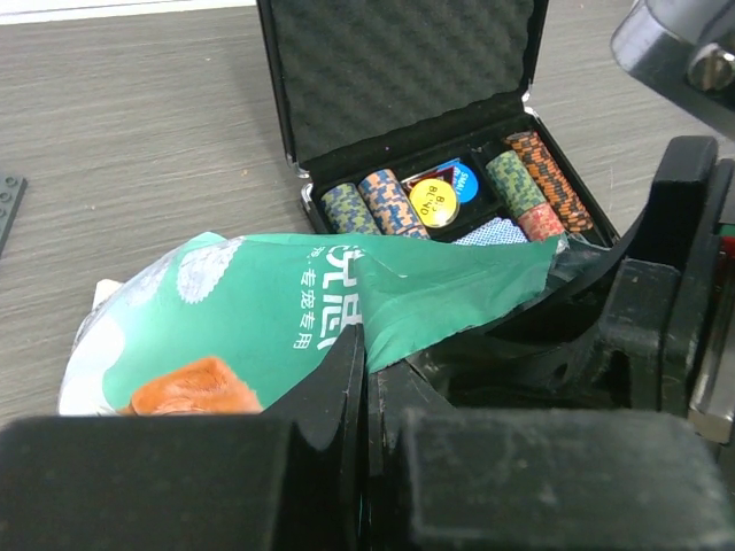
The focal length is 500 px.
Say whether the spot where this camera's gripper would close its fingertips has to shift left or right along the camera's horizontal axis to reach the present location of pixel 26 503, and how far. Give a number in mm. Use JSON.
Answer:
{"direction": "left", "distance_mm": 20}

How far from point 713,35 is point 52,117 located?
574mm

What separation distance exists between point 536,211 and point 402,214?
149mm

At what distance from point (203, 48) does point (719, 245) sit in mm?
579

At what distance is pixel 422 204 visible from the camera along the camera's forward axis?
521 mm

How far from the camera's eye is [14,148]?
476 millimetres

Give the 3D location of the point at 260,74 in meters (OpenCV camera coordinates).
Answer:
(-0.121, -0.228, 0.561)

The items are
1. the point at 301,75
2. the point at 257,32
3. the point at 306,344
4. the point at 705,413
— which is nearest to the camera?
the point at 705,413

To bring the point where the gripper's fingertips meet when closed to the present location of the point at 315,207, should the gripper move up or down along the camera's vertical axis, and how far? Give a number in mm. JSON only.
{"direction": "up", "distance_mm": 85}

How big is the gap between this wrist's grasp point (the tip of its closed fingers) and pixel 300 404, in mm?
63

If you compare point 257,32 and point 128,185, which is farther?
point 257,32

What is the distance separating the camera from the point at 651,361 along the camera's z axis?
0.319ft

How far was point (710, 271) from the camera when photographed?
9.9 cm

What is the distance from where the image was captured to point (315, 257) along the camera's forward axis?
17.5 centimetres

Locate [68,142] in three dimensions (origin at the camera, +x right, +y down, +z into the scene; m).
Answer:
(-0.295, -0.131, 0.489)

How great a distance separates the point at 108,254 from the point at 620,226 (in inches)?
22.20

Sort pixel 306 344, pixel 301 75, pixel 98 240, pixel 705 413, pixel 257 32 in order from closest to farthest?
pixel 705 413
pixel 306 344
pixel 301 75
pixel 98 240
pixel 257 32

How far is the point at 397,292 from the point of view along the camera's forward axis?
13.9 centimetres

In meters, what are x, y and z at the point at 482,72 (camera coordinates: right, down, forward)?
(0.125, -0.219, 0.533)

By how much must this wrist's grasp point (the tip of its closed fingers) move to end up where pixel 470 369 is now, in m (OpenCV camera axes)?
(0.042, 0.018, 0.044)

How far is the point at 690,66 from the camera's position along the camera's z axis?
0.230 ft

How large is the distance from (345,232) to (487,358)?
299mm

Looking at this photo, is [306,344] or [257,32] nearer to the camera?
[306,344]

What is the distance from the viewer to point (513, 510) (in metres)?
0.03

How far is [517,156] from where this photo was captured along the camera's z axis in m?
0.54

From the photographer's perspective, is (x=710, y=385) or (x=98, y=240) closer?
(x=710, y=385)

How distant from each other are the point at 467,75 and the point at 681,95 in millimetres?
491
